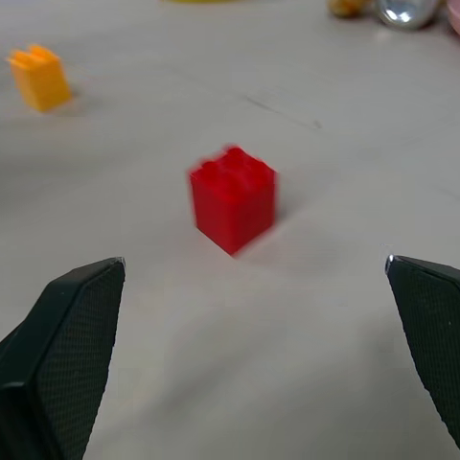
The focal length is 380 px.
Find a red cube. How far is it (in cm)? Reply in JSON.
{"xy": [234, 195], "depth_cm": 17.1}
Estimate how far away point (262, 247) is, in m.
0.194
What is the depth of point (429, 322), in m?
0.081
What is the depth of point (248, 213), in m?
0.181
